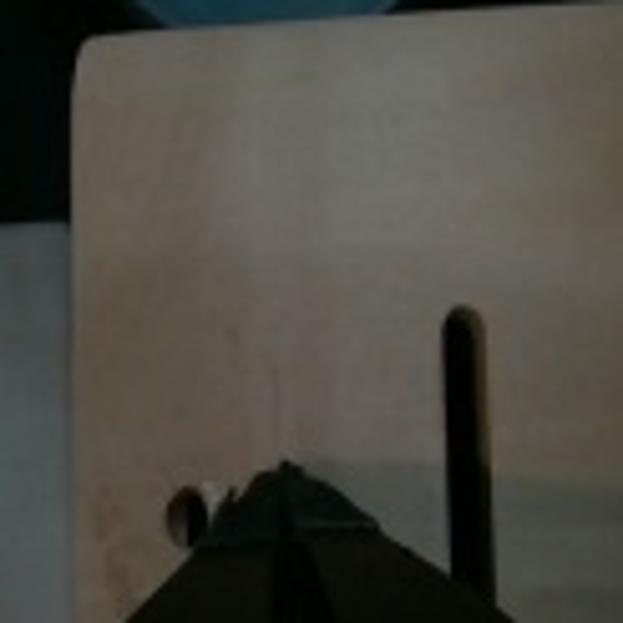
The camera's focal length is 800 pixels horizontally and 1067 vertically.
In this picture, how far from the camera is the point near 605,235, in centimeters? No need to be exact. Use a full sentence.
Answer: The estimated depth of the point near 605,235 from the camera is 15 cm.
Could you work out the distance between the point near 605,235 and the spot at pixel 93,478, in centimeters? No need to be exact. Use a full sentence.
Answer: The distance of the point near 605,235 from the spot at pixel 93,478 is about 10 cm.
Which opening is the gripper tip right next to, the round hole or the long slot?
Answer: The gripper tip is right next to the round hole, which is just to its left.
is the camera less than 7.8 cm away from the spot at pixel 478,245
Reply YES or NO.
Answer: NO
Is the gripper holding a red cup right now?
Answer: No, there's no red cup in view.
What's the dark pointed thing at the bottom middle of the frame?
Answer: It looks like the tip of the robot's own gripper.
